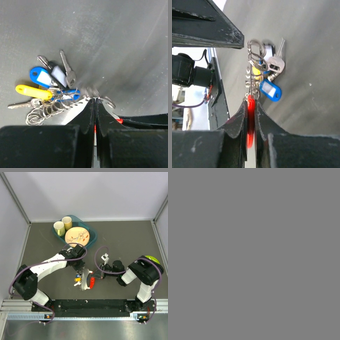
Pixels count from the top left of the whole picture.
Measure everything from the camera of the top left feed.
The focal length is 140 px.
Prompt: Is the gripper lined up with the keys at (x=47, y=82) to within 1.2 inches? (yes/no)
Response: no

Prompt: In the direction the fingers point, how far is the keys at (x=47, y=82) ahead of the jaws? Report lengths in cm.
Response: 4.3 centimeters

